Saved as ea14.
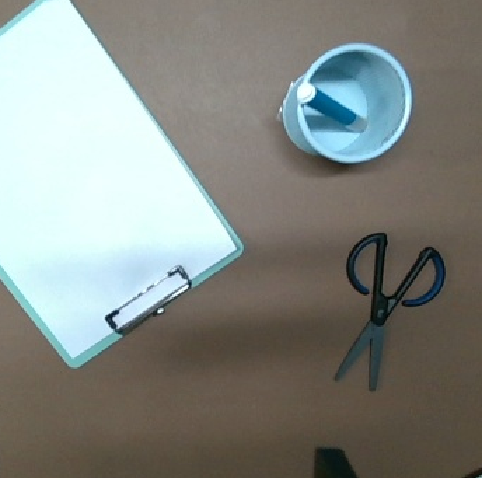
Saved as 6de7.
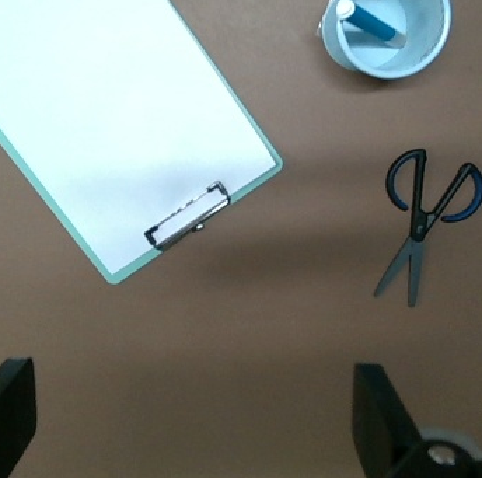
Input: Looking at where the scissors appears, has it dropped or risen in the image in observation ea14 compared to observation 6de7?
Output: dropped
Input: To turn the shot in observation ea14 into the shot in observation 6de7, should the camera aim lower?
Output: yes
